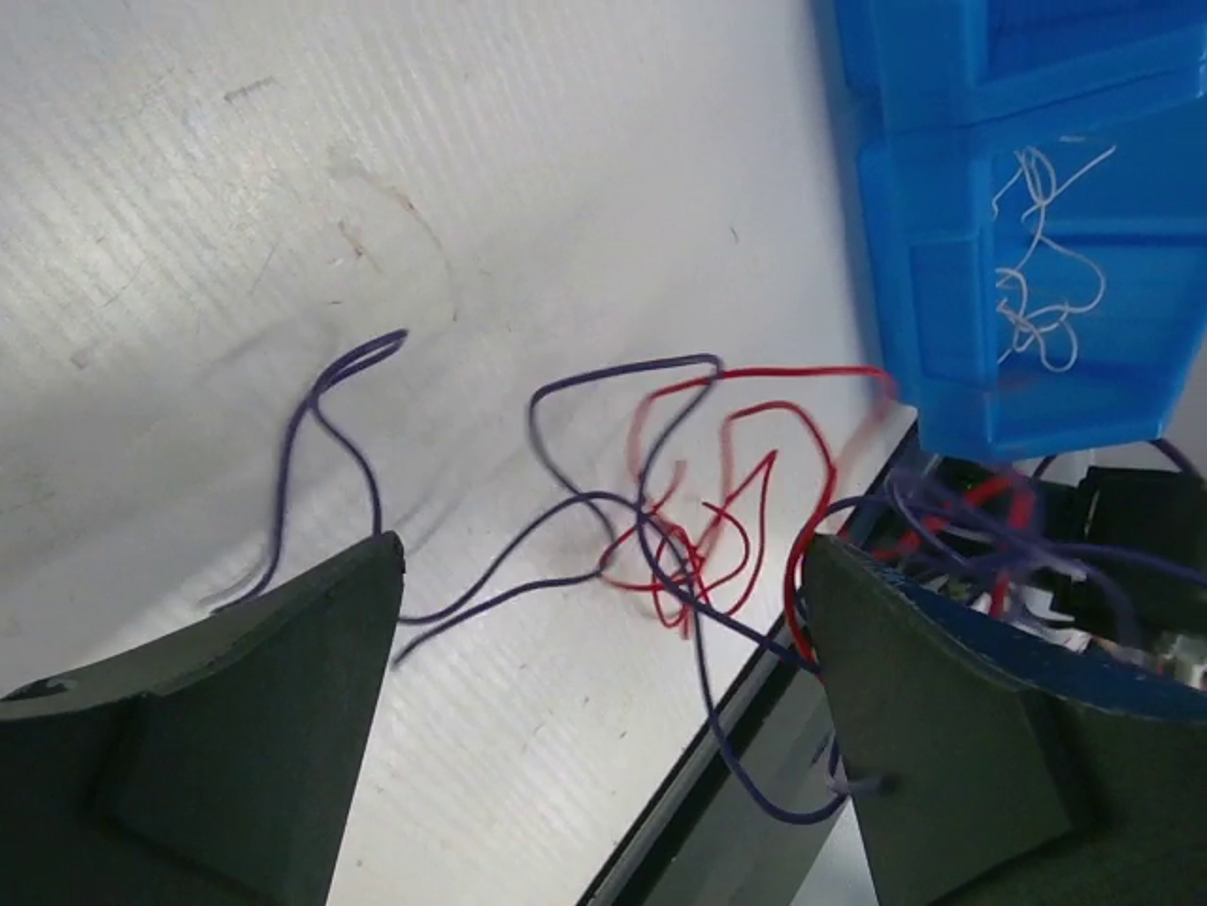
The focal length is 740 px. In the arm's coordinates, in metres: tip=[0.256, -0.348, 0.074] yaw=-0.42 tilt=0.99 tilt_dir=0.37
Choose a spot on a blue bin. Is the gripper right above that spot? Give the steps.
Blue bin: at (1134, 216)
Going straight down, the gripper lands at: (432, 492)
Error right in the picture ≈ 0.435 m
Error up in the picture ≈ 0.088 m
Picture right, in the arm's axes = (cos(yaw), sin(yaw)) = (cos(-0.42), sin(-0.42)) = (0.913, -0.408)
Picture up, in the arm's axes = (-sin(yaw), cos(yaw)) = (0.408, 0.913)
Move = error right × picture right + error up × picture up = 0.435 × (0.913, -0.408) + 0.088 × (0.408, 0.913) = (0.433, -0.097) m
New position = tip + move = (0.256, -0.348) + (0.433, -0.097) = (0.689, -0.445) m
Distance to move = √(0.433² + (-0.097)²) = 0.444 m
Lined up (within 0.02 m)? 0.444 ≥ 0.02, so no
